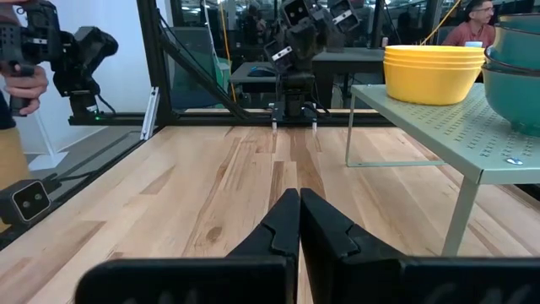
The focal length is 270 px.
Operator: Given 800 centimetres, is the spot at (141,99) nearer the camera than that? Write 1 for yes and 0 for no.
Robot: 1
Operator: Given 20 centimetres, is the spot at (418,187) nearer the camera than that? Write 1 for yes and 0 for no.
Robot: 0
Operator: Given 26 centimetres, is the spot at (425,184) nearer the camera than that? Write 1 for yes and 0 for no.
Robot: 0
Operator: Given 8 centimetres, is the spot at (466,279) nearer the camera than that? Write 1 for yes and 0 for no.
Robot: 1
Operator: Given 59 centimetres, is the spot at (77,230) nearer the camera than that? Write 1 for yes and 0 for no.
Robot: 1
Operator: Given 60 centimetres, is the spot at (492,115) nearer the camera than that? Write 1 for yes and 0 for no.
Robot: 1
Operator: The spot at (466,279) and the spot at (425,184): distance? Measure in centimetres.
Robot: 48.9 centimetres
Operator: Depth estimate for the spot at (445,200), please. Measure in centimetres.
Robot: 41.8 centimetres
